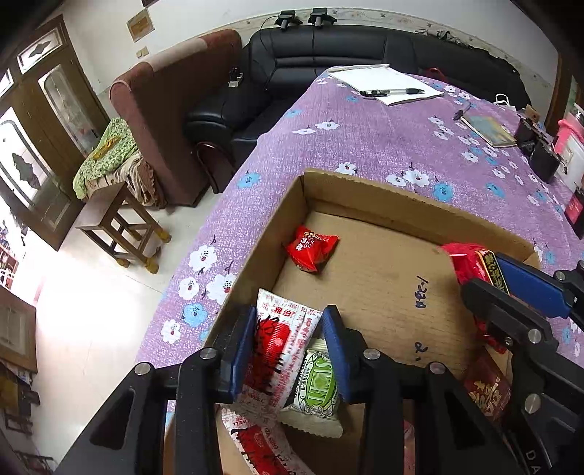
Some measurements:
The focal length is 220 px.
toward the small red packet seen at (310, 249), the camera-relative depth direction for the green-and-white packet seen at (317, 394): farther
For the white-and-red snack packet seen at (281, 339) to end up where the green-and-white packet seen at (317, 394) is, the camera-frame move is 1.8 cm right, 2.6 cm down and 1.4 cm back.
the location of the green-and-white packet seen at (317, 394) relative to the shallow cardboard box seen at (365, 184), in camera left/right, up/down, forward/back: 3.5 cm left, 11.4 cm down and 4.1 cm back
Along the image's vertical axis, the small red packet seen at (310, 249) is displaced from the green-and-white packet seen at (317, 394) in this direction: up.
